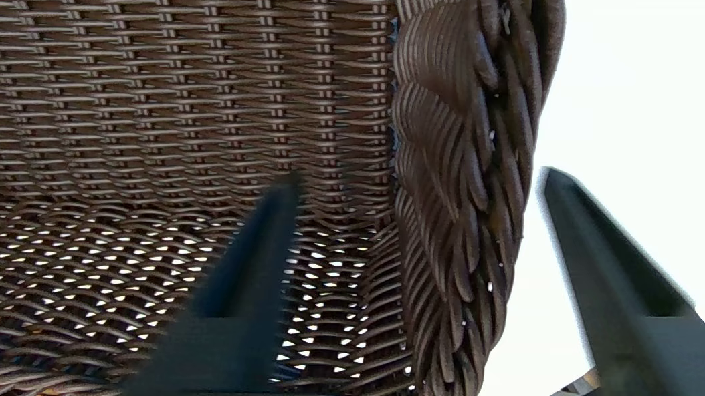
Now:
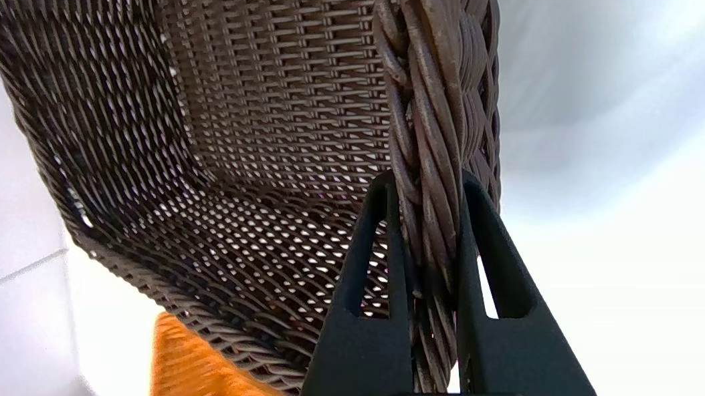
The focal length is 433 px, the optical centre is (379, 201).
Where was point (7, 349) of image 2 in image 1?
out of view
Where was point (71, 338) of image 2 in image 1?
out of view
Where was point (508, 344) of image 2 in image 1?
on the gripper
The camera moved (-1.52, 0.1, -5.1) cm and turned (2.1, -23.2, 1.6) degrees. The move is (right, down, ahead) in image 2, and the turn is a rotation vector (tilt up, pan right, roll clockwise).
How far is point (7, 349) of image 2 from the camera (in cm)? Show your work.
In image 1: out of view, so can't triangulate
Estimated depth ≈ 57.4 cm
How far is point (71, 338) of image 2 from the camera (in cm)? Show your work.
In image 1: out of view, so can't triangulate
Estimated depth ≈ 68.6 cm
